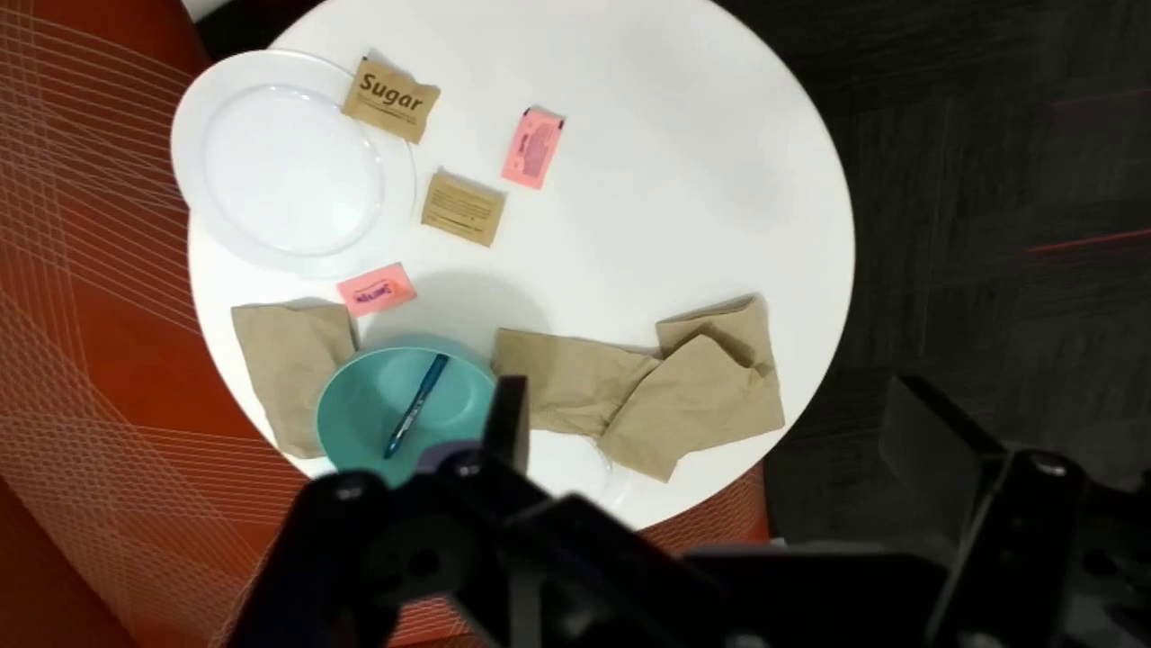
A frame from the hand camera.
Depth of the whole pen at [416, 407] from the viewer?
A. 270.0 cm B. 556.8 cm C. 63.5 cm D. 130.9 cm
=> C.
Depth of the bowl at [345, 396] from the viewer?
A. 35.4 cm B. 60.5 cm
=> B.
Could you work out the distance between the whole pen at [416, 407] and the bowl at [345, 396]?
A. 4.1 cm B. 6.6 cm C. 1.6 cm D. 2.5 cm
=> B.
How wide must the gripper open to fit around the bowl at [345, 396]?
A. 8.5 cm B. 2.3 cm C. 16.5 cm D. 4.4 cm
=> C.
